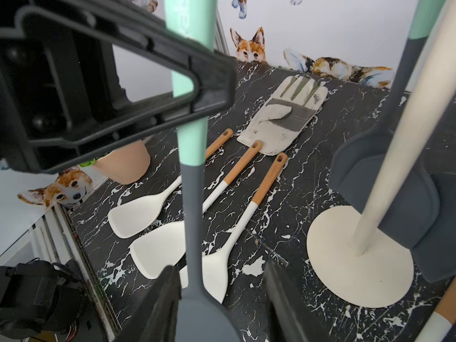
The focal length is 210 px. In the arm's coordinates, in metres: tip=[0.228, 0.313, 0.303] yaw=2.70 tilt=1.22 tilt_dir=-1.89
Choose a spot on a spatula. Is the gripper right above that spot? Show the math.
Spatula: pixel (213, 261)
Where the gripper would land: (285, 334)
Offset right in the image ≈ -0.106 m
Offset up in the image ≈ 0.094 m
Image right, in the arm's axes = (cos(yaw), sin(yaw)) = (cos(2.70), sin(2.70)) = (-0.904, 0.427)
Image up, in the arm's axes = (-sin(yaw), cos(yaw)) = (-0.427, -0.904)
Move = offset right · image right + offset up · image up = -0.106 · (-0.904, 0.427) + 0.094 · (-0.427, -0.904) = (0.056, -0.130) m
Goal = tip + move = (0.228, 0.313) + (0.056, -0.130) = (0.284, 0.183) m
Distance to move = √(0.056² + (-0.130)²) = 0.142 m
Lined up (within 0.02 m)? 0.142 ≥ 0.02, so no
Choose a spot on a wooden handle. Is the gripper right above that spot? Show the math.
Wooden handle: pixel (258, 144)
Where the gripper would land: (285, 334)
Offset right in the image ≈ -0.002 m
Offset up in the image ≈ 0.321 m
Image right, in the arm's axes = (cos(yaw), sin(yaw)) = (cos(2.70), sin(2.70)) = (-0.904, 0.427)
Image up, in the arm's axes = (-sin(yaw), cos(yaw)) = (-0.427, -0.904)
Move = offset right · image right + offset up · image up = -0.002 · (-0.904, 0.427) + 0.321 · (-0.427, -0.904) = (-0.135, -0.291) m
Goal = tip + move = (0.228, 0.313) + (-0.135, -0.291) = (0.093, 0.022) m
Distance to move = √((-0.135)² + (-0.291)²) = 0.321 m
Lined up (within 0.02 m)? 0.321 ≥ 0.02, so no
